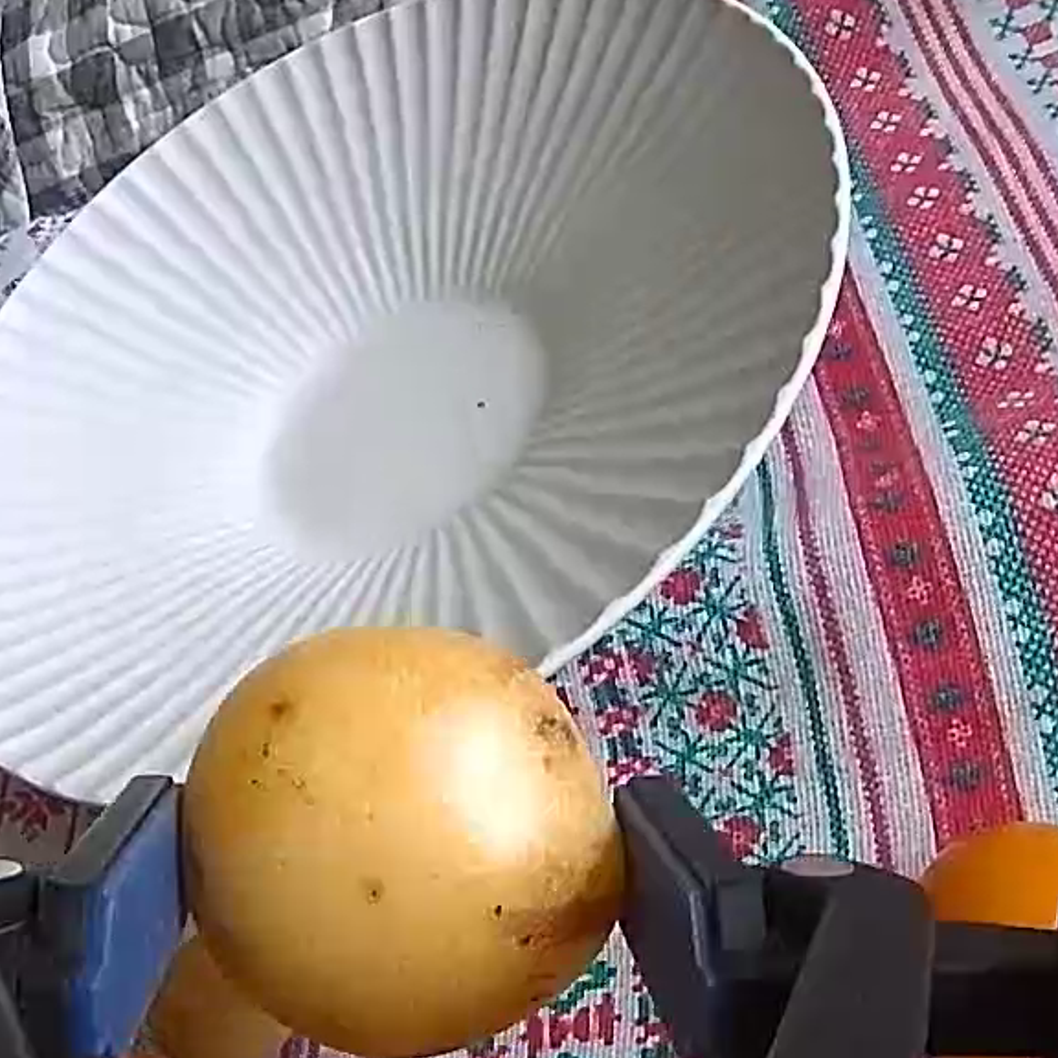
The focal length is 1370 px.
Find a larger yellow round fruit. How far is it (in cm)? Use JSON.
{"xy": [405, 856], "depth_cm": 12.1}
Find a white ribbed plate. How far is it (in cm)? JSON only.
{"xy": [456, 311], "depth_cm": 30.2}
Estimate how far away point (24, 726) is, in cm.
24.4
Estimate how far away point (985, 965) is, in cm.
8.7
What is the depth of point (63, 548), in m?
0.291
